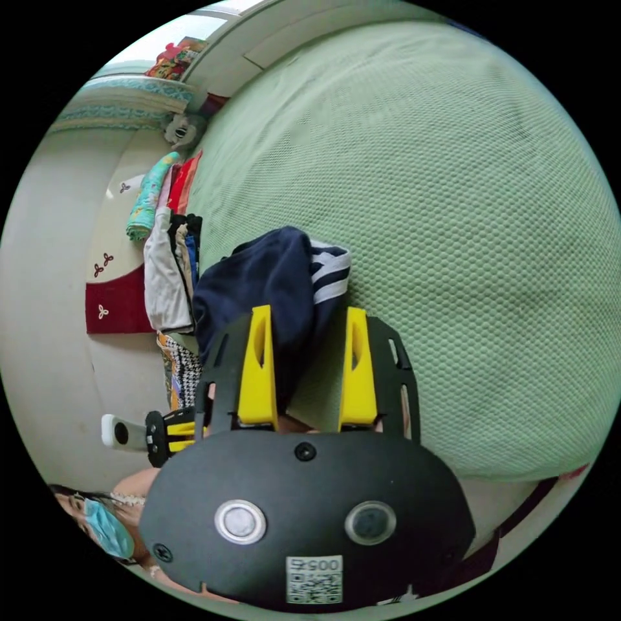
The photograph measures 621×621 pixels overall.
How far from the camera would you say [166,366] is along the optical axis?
98.3 centimetres

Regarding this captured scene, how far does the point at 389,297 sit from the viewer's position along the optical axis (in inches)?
6.70

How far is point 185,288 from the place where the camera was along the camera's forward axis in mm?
464

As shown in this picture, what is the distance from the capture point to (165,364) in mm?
992

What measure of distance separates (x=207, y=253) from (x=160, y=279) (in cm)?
18.3

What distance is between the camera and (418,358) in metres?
0.154

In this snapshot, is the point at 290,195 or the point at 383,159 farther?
the point at 290,195

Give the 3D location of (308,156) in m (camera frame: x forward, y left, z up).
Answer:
(0.227, 0.007, 0.257)

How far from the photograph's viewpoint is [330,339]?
8.41 inches

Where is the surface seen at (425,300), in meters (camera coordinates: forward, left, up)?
(0.149, -0.105, 0.014)

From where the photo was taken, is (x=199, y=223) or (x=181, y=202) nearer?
(x=199, y=223)

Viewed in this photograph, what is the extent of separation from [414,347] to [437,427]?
0.094m

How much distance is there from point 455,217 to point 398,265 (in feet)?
0.249

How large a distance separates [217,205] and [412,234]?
21.11 inches

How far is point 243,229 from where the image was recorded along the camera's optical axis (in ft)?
1.126

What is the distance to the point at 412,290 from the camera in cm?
15.6

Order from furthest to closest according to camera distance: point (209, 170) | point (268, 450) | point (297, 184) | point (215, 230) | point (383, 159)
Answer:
point (209, 170) > point (215, 230) > point (297, 184) > point (383, 159) > point (268, 450)

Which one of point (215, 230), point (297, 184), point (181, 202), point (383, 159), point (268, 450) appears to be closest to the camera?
point (268, 450)

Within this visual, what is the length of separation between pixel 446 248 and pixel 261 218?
299 millimetres

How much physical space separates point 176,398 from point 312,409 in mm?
1091

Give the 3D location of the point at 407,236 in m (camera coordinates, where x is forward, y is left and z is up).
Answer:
(0.153, -0.092, 0.077)

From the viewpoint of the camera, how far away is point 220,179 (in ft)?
1.450

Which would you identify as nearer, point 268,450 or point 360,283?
point 268,450
